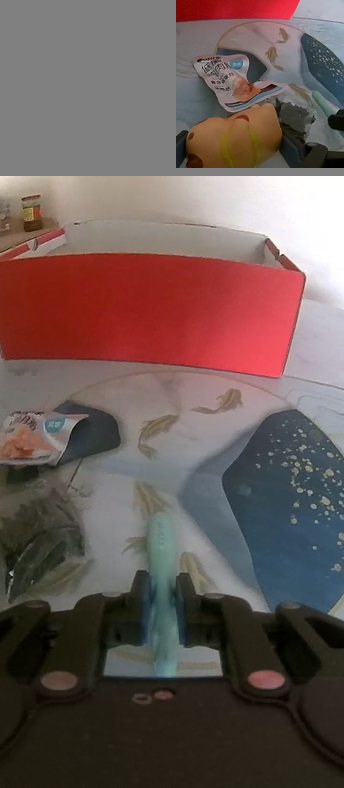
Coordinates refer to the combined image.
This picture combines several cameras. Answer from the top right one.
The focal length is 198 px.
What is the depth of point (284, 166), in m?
0.183
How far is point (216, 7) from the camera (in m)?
0.289
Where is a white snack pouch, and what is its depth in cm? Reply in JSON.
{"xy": [234, 79], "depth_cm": 20.8}
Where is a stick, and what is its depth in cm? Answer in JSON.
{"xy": [322, 101], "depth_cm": 25.2}
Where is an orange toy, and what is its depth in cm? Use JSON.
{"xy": [234, 142], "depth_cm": 11.9}
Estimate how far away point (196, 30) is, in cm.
28.1
